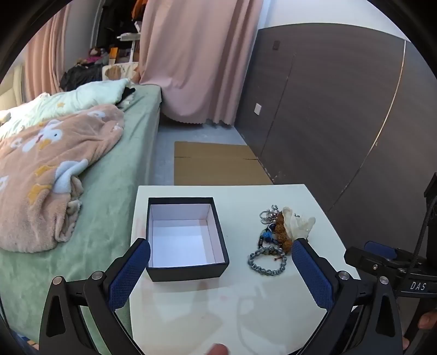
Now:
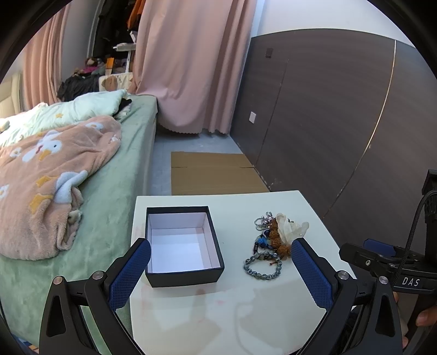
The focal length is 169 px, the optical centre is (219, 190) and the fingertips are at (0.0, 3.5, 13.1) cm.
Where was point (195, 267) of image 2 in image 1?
[198, 262]
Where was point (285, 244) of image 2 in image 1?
[290, 239]
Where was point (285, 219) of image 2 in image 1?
[292, 214]
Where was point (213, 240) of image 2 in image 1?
[217, 233]
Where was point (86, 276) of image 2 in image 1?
[85, 271]
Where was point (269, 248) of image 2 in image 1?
[274, 242]
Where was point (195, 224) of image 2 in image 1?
[198, 216]
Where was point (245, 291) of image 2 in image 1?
[249, 286]
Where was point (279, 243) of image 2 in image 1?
[284, 238]
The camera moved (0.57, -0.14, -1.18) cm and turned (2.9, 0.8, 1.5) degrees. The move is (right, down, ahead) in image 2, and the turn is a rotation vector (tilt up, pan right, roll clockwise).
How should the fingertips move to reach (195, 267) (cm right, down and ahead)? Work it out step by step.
Same point in image 1: (198, 262)
Lens distortion: small
Corrected for the turn = (198, 262) rotated by (-2.9, -0.8, -1.5) degrees = (197, 273)
Shift in y = 273 − 267 = 6 px, too small to triangulate
Estimated depth ≈ 24.8 cm
Right of the camera ≈ -3.9 cm
Down from the camera ≈ 12.5 cm
From the fingertips = (right, down, depth) − fingertips = (-3.9, 12.5, 24.8) − (0.0, 3.5, 13.1) = (-3.9, 9.0, 11.7) cm
Between the fingers? no
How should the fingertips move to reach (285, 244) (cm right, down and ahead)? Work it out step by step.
Same point in image 1: (290, 239)
Lens distortion: small
Corrected for the turn = (290, 239) rotated by (-2.9, -0.8, -1.5) degrees = (290, 246)
Shift in x = 290 − 285 = 5 px, too small to triangulate
Estimated depth ≈ 28.2 cm
Right of the camera ≈ 12.0 cm
Down from the camera ≈ 10.0 cm
From the fingertips = (right, down, depth) − fingertips = (12.0, 10.0, 28.2) − (0.0, 3.5, 13.1) = (12.0, 6.5, 15.1) cm
Between the fingers? no
